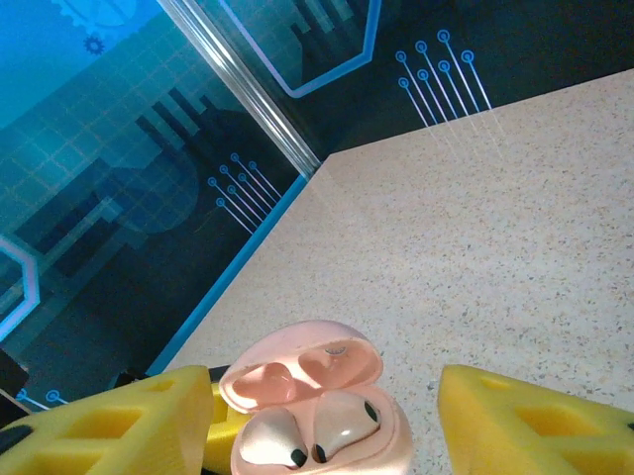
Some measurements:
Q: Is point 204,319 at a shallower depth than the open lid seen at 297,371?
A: No.
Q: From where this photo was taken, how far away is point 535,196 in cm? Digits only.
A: 39
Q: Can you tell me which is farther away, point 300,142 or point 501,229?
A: point 300,142
